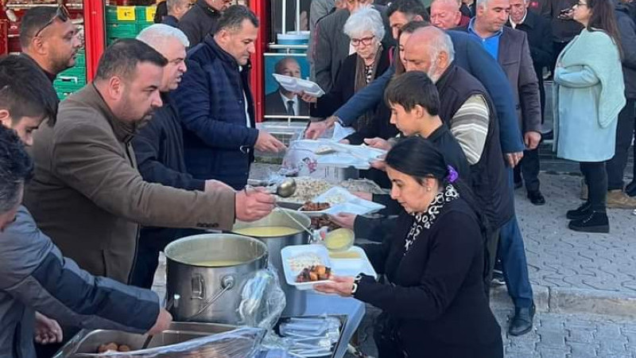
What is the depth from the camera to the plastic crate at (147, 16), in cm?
908.6
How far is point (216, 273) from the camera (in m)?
2.412
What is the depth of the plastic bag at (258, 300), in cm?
250.4
